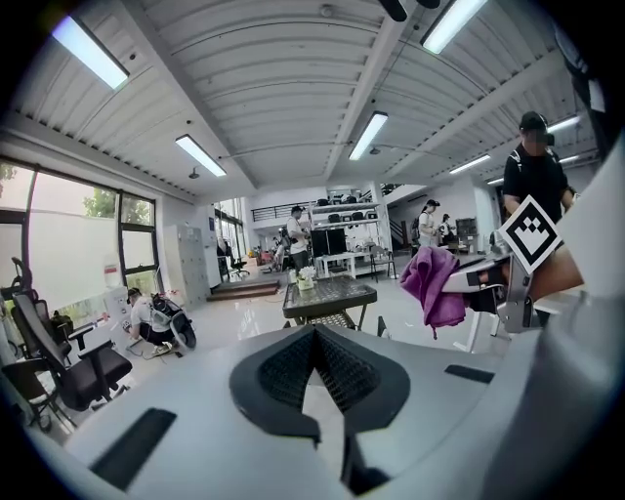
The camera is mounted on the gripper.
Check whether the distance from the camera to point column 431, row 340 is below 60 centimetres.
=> no
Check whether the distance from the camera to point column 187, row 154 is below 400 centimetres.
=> yes
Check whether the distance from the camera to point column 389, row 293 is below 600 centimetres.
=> yes
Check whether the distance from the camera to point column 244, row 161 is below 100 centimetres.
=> no
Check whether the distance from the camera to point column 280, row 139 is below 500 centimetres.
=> yes
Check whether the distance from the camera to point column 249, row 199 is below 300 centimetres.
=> no
